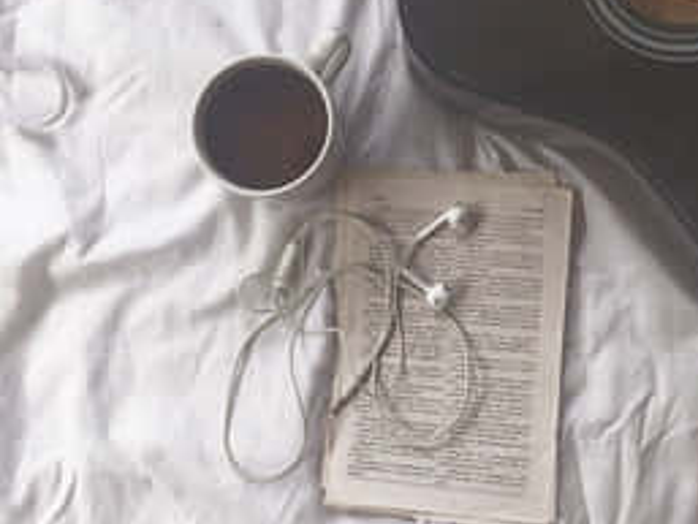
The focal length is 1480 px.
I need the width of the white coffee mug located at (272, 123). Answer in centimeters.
10 centimeters
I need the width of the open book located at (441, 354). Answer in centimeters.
15 centimeters
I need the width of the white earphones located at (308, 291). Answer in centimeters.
18 centimeters
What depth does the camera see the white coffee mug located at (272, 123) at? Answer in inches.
39 inches
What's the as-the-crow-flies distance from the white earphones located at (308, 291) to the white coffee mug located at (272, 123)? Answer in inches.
5 inches
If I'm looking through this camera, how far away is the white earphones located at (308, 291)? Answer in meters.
1.03 meters
